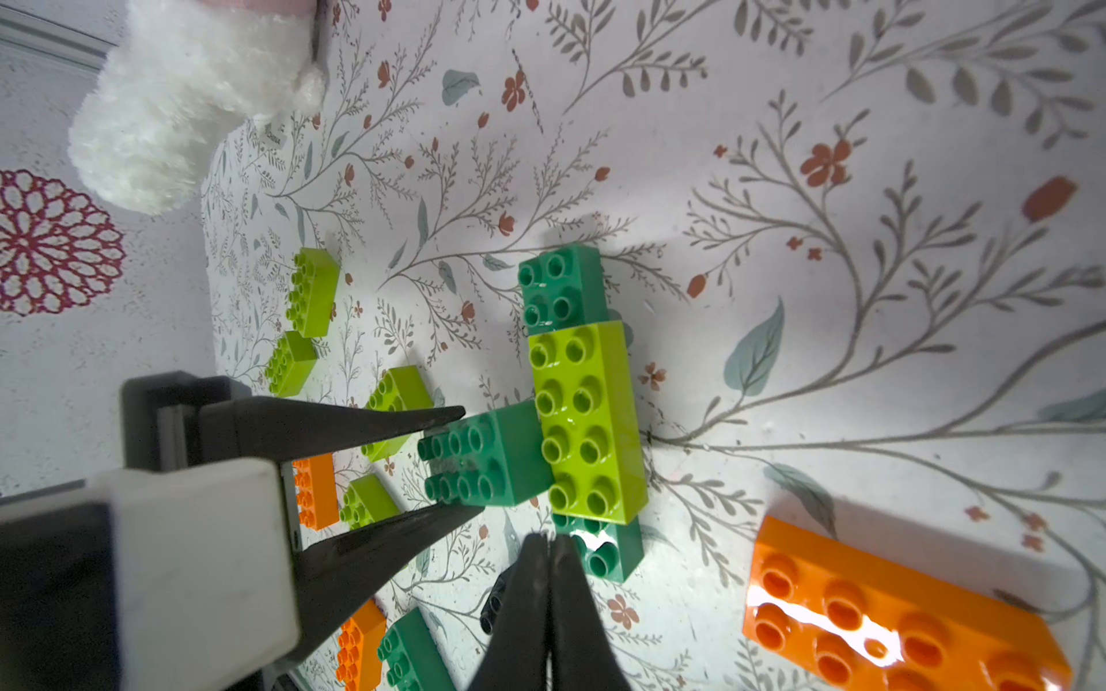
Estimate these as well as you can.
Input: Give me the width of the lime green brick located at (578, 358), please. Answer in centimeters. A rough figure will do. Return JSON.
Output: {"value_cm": 4}
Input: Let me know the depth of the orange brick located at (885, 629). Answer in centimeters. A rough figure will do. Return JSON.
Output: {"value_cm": 10}
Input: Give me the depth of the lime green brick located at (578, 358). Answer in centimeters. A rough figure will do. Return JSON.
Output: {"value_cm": 14}
